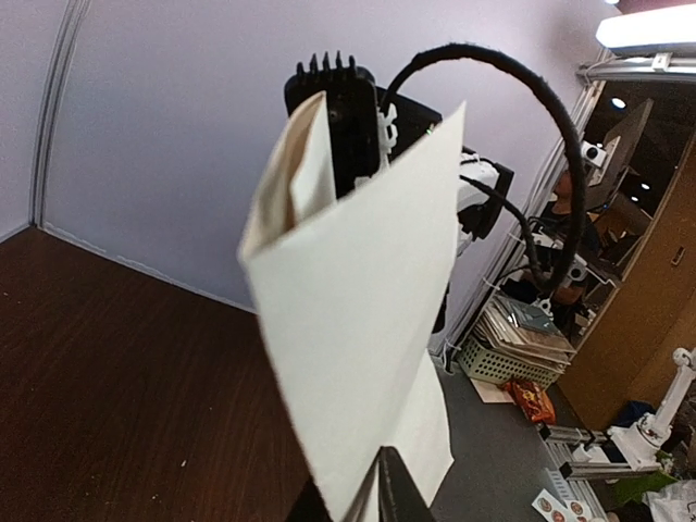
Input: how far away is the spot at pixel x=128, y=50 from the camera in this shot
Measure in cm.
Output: 51.4 cm
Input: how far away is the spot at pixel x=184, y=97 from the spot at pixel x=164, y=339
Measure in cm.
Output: 43.0 cm
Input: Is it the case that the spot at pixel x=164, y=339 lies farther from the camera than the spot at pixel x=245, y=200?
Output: No
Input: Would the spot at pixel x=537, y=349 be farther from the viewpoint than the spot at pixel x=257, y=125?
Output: Yes
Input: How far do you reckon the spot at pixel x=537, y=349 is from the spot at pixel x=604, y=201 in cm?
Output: 37.7 cm
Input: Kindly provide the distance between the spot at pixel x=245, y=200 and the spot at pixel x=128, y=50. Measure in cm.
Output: 39.0 cm
